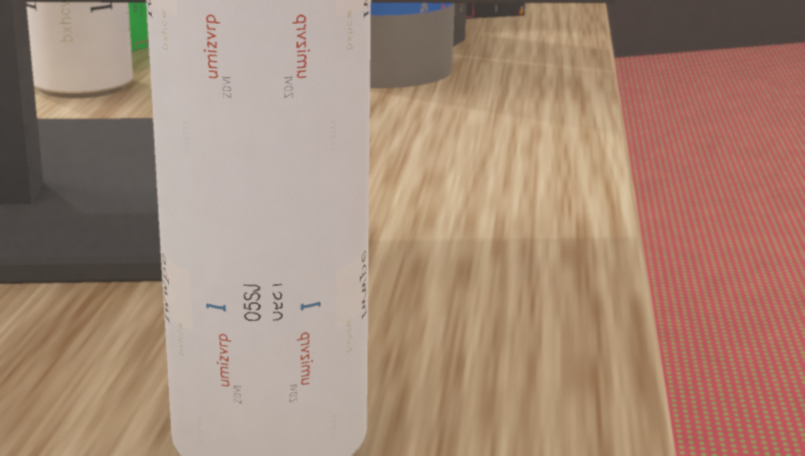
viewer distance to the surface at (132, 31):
74.8 centimetres.
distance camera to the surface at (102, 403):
36.7 centimetres.
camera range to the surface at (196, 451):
32.6 centimetres.
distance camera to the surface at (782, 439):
194.2 centimetres.
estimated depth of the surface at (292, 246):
30.0 centimetres.
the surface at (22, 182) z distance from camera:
48.4 centimetres.
